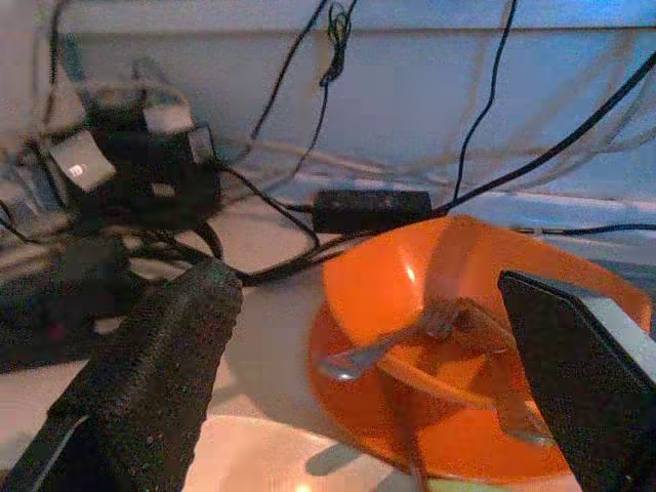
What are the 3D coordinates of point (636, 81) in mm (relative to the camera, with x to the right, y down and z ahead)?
(226, -122, 300)

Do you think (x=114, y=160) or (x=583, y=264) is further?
(x=114, y=160)

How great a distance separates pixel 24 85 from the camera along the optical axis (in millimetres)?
489

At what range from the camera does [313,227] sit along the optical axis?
1.553 feet

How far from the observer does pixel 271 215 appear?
50.6 cm

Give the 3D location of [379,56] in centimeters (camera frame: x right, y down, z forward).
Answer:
(5.1, -19.1, 41.1)

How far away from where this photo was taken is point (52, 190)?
509 millimetres

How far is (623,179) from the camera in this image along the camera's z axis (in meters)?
0.42

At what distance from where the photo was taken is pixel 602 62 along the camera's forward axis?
1.172ft

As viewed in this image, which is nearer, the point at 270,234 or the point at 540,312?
the point at 540,312

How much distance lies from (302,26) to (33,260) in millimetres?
372

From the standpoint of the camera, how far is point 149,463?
6.4cm

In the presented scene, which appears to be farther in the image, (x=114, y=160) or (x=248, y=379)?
(x=114, y=160)

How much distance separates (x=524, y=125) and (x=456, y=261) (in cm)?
16.8

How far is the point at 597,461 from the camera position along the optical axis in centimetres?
6.8

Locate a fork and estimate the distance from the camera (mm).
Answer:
[383,350], 216 mm

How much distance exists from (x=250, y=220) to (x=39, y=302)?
0.24 meters

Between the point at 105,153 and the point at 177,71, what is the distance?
13.9 cm
